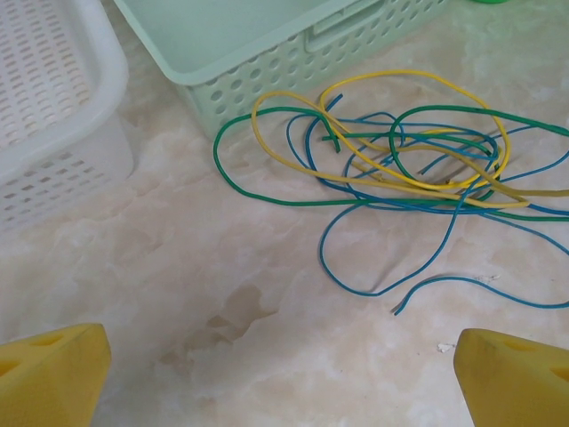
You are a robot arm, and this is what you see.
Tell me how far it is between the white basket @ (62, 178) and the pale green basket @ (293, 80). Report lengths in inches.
6.8 inches.
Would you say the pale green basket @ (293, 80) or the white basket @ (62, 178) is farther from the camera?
The pale green basket.
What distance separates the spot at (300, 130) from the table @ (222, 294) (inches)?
5.4 inches.
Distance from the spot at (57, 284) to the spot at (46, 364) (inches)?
7.9 inches.
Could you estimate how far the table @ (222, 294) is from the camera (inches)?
9.2 inches.
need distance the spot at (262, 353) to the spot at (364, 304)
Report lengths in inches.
2.8 inches.
